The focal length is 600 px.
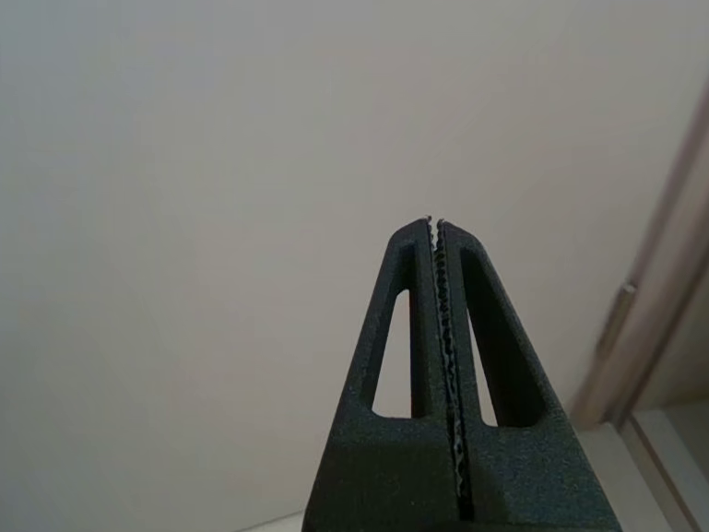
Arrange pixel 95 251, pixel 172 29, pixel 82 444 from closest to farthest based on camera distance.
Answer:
1. pixel 172 29
2. pixel 95 251
3. pixel 82 444

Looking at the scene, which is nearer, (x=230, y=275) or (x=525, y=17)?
(x=525, y=17)

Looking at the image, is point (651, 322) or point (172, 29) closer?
point (172, 29)

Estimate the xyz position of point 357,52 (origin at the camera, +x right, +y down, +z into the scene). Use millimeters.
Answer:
(2, -162, 451)

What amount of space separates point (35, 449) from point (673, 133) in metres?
0.775

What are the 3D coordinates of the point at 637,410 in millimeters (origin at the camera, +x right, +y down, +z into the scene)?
(431, 220, 883)

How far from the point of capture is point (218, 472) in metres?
0.802

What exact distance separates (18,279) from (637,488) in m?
0.835

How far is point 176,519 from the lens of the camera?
861 mm

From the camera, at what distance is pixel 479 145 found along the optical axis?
53.4cm

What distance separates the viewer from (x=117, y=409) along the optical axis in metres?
0.677

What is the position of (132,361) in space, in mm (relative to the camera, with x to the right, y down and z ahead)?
(-233, 101, 629)

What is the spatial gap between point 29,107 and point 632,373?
31.99 inches

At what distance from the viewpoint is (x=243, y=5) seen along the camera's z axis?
41.2 cm

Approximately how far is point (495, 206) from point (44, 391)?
50.7 centimetres

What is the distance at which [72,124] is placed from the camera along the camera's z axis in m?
0.448

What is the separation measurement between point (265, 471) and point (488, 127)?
56.4cm

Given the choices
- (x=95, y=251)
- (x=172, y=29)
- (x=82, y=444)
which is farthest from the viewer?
(x=82, y=444)

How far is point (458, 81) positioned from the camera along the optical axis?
486 millimetres

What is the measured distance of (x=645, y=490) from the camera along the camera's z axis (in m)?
0.839

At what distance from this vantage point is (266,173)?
1.667 feet

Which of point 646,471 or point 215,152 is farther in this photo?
point 646,471

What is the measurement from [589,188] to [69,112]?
1.562ft
